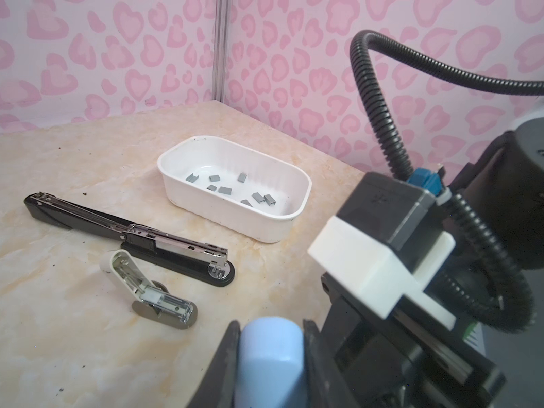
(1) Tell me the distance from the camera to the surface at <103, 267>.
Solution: Approximately 0.215 m
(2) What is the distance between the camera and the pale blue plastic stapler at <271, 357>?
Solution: Approximately 0.072 m
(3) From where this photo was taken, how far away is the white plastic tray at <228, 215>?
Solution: Approximately 0.345 m
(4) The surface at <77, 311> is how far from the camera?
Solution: Approximately 0.239 m
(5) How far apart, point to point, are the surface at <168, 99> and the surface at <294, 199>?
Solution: Approximately 0.555 m
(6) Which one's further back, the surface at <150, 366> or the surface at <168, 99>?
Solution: The surface at <168, 99>
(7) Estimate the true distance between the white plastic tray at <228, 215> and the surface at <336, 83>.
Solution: Approximately 0.528 m
